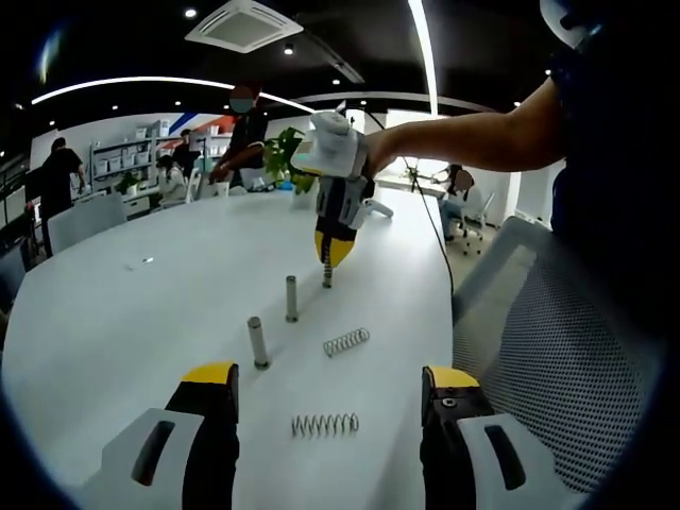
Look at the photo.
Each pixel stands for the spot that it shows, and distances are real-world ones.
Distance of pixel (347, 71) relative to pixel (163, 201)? 3.948 m
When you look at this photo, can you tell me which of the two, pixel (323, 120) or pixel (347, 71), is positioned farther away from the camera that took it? Pixel (347, 71)
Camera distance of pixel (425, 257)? 0.485 m
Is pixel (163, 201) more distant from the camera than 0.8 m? Yes
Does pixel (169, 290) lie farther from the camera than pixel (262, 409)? Yes
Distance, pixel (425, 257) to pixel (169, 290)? 0.517 m
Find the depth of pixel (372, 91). 3.923 m
